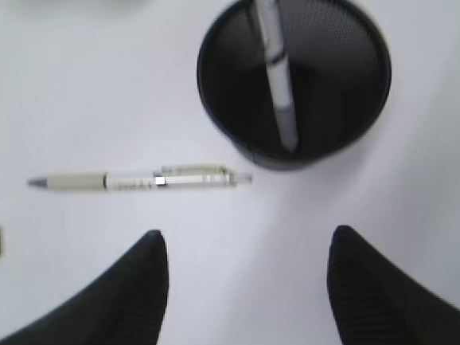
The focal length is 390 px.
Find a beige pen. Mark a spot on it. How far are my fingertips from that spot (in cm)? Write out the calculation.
Where the fingertips would meet: pixel (249, 258), depth ≈ 12.1 cm
Beige pen: pixel (140, 181), depth ≈ 25.8 cm
Ahead = object depth - fingertip depth = 25.8 - 12.1 = 13.7 cm
Right of the fingertips ≈ -7.3 cm
Down from the fingertips ≈ -2.2 cm
Total distance = sqrt(ahead^2 + right^2 + down^2) = sqrt(13.7^2 + (-7.3)^2 + (-2.2)^2) = 15.7 cm
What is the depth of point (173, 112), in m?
0.260
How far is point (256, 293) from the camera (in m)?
0.254
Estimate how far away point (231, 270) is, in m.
0.255
